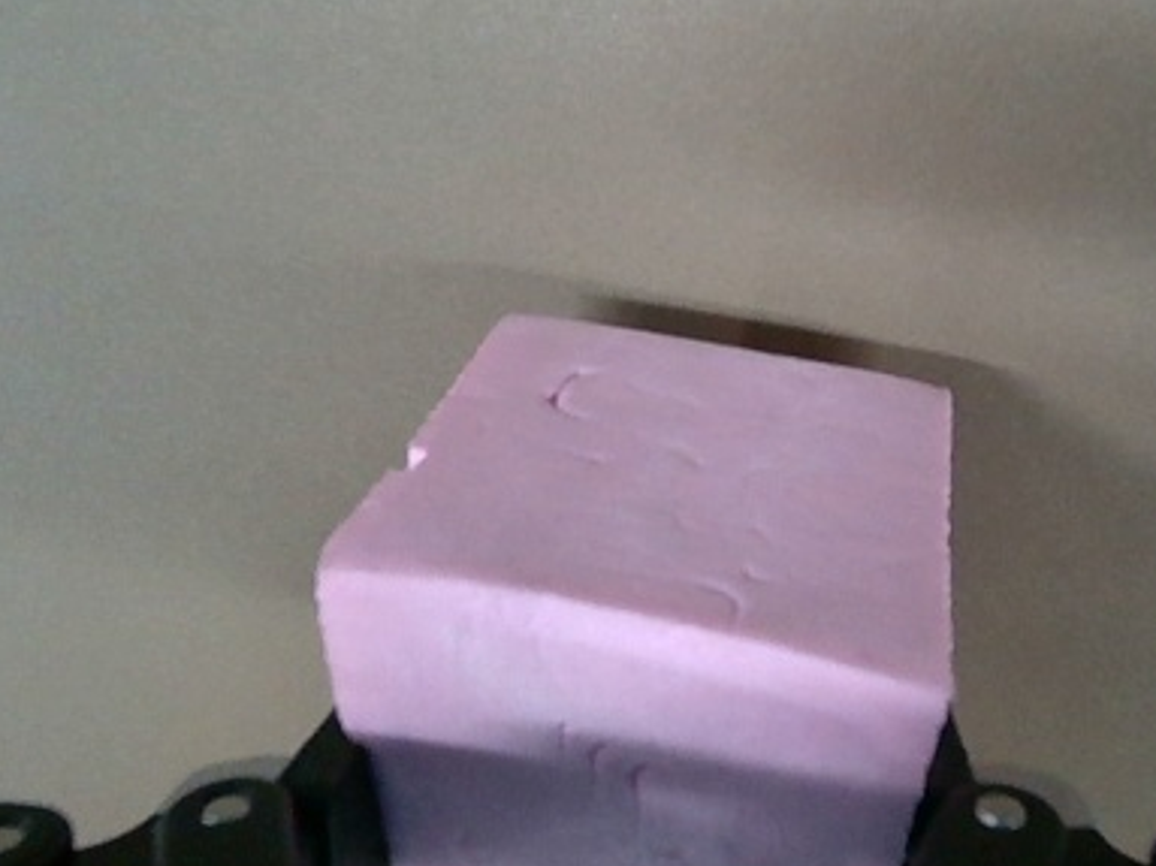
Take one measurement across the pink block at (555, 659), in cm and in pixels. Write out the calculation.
Real size ≈ 6.1 cm
Edges: (330, 659), (949, 659)
Size in the image = 949 - 330 = 619 px
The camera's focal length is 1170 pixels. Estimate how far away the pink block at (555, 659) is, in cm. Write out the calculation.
Depth = focal length × real size / size in the image = 1170 × 6.1 / 619 = 11.5 cm
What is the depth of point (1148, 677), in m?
0.187
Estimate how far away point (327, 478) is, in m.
0.205
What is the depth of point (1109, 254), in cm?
17.0
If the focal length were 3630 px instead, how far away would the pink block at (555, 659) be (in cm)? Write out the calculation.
Depth = focal length × real size / size in the image = 3630 × 6.1 / 619 = 35.8 cm
